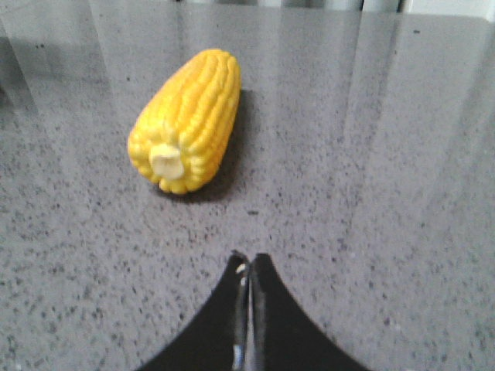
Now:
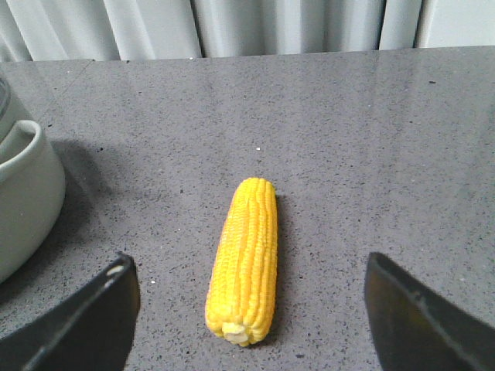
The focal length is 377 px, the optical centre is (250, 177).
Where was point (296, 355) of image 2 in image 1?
[248, 212]
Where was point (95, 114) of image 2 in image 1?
[44, 24]
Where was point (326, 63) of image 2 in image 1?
[308, 14]
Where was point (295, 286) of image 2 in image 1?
[254, 155]
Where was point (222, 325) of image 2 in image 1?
[150, 149]
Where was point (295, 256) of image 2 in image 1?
[258, 133]
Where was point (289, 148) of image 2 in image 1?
[261, 60]
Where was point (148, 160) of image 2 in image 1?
[95, 56]
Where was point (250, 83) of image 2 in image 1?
[225, 19]
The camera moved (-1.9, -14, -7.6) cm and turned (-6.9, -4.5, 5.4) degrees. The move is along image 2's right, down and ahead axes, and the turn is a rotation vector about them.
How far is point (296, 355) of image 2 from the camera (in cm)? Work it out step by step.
In image 1: (248, 212)
Lens distortion: small
Without the rotation = (248, 212) rotated by (6.9, 4.5, -5.4) degrees = (279, 165)
Disparity in y = 165 − 355 = -190 px
Pixels from centre = 165 − 177 = -12 px
Depth = (focal length × move down − pixels from centre × move ahead) / disparity = (377 × (-14) − (-12) × (-7.6)) / (-190) = (-5278 − 91.2) / (-190) = -5369.2 / (-190) = 28.3 cm
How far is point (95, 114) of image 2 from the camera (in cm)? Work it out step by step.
In image 1: (44, 24)
Lens distortion: small
Without the rotation = (44, 24) rotated by (6.9, 4.5, -5.4) degrees = (56, -5)
Disparity in y = -5 − 114 = -119 px
Pixels from centre = -5 − 177 = -182 px
Depth = (focal length × move down − pixels from centre × move ahead) / disparity = (377 × (-14) − (-182) × (-7.6)) / (-119) = (-5278 − 1383.2) / (-119) = -6661.2 / (-119) = 56.0 cm
